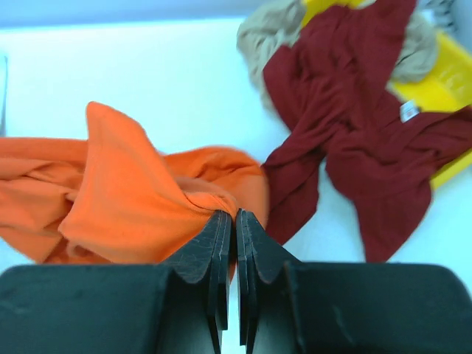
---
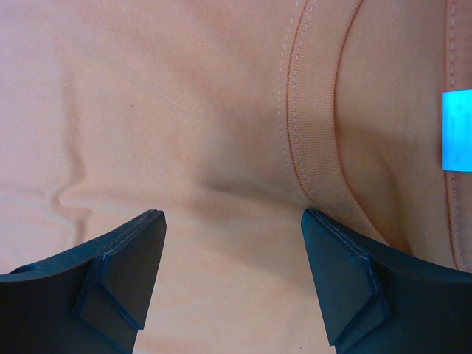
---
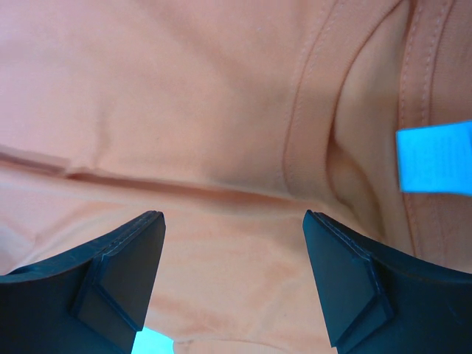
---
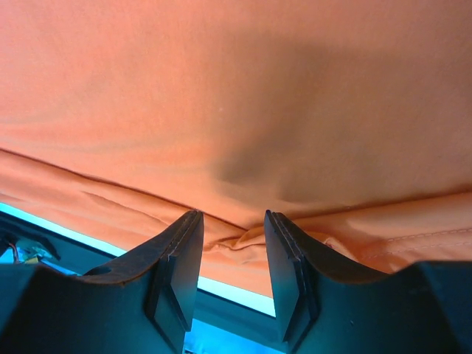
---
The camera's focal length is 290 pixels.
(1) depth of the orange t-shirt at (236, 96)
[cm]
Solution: 11.8
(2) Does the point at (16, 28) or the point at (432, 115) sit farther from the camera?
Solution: point at (16, 28)
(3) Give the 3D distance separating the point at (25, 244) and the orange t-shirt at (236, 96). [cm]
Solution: 45.1
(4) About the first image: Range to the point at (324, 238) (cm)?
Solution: 42.0
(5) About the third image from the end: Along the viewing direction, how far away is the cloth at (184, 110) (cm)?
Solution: 15.4
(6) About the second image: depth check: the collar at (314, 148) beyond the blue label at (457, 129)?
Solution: yes
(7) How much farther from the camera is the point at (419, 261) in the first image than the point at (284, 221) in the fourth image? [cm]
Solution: 28.1
